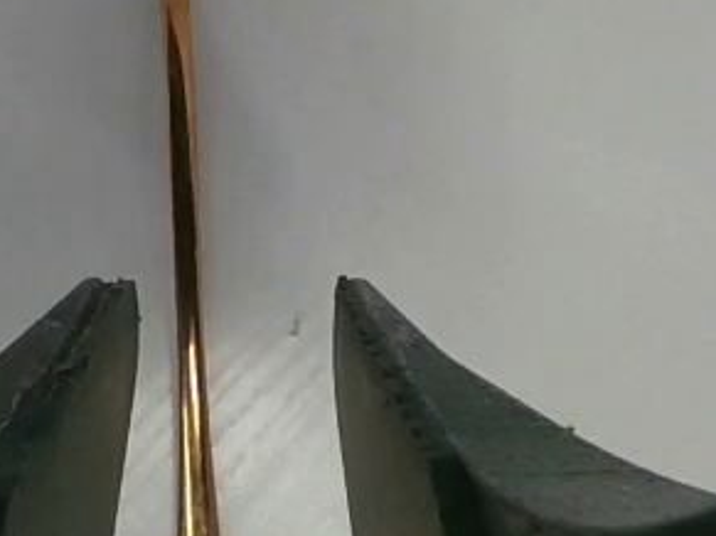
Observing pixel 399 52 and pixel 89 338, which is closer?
pixel 89 338

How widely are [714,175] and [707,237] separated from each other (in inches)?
0.51

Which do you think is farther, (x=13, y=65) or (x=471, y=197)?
(x=471, y=197)

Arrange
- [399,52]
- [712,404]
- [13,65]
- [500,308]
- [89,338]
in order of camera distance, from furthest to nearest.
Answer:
[712,404]
[500,308]
[399,52]
[13,65]
[89,338]

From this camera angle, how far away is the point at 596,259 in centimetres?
20.2

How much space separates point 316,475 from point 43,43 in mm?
98

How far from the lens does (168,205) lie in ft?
0.559

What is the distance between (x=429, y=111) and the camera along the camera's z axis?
18.2cm

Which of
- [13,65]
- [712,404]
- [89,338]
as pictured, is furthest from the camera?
[712,404]

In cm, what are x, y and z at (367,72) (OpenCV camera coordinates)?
(0.2, -3.6, 17.6)

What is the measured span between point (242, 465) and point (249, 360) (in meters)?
0.022

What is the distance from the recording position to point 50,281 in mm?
167

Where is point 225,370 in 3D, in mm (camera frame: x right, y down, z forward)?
(-25, 19, 182)

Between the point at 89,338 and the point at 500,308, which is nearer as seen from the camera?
the point at 89,338

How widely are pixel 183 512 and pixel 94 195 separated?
0.065 m

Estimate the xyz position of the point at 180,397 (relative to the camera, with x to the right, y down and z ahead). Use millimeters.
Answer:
(-33, 24, 181)

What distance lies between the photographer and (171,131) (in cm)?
16.7

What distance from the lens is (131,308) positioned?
0.482 ft

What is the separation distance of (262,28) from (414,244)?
5.1cm

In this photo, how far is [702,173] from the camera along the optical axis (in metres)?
0.205

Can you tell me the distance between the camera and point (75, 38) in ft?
0.516

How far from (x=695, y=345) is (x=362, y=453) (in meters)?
0.119

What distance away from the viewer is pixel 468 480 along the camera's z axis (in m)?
0.076
